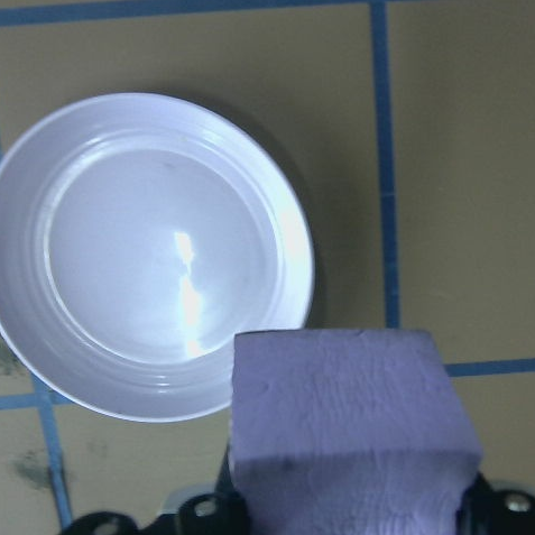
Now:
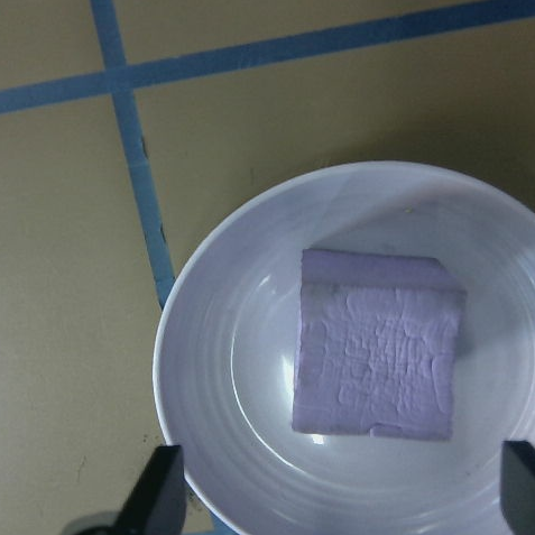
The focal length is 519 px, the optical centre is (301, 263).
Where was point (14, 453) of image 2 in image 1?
out of view
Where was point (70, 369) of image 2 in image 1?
out of view
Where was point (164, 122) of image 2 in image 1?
[3, 58]
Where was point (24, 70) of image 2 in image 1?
out of view
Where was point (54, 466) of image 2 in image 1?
out of view
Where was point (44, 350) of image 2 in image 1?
out of view
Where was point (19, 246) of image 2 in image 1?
out of view
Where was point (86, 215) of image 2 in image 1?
out of view
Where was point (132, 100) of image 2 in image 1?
out of view
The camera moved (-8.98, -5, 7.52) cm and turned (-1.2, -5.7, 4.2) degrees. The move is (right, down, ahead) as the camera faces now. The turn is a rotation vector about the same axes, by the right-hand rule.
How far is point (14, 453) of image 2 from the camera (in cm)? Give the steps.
Match in image 1: out of view, so can't triangulate
Estimated depth ≈ 29.3 cm
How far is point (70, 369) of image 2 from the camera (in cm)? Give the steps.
Match in image 1: out of view, so can't triangulate
Estimated depth ≈ 27.8 cm
